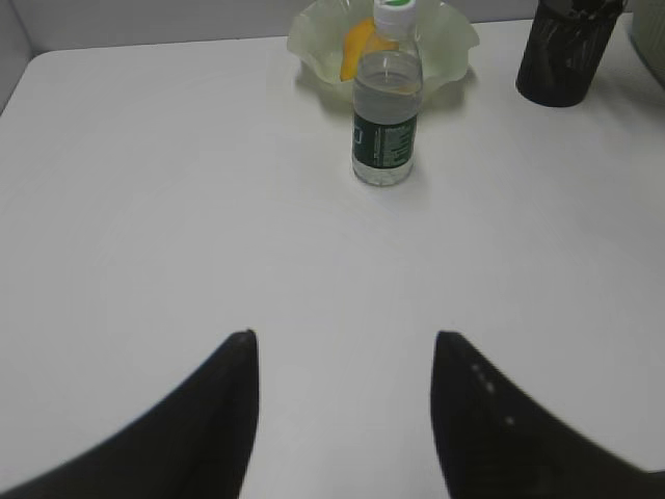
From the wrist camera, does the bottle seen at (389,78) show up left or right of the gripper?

right

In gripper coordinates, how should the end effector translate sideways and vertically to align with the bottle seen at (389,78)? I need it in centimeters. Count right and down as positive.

[4.1, -3.9]

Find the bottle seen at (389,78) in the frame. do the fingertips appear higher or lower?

lower

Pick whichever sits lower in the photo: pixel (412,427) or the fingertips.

pixel (412,427)

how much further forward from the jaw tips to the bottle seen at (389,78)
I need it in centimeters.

33.0

